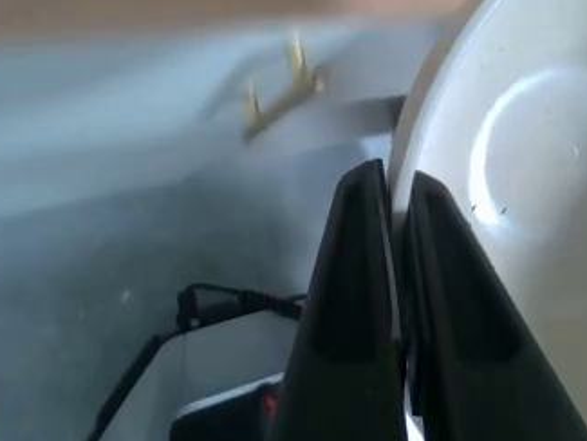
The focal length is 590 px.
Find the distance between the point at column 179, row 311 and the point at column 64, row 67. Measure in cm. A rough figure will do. 69
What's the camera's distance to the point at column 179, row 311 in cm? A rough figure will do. 91
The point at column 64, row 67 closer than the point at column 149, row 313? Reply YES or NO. YES
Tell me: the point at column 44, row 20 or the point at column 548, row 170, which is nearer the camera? point at column 548, row 170
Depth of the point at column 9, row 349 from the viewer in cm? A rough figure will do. 87
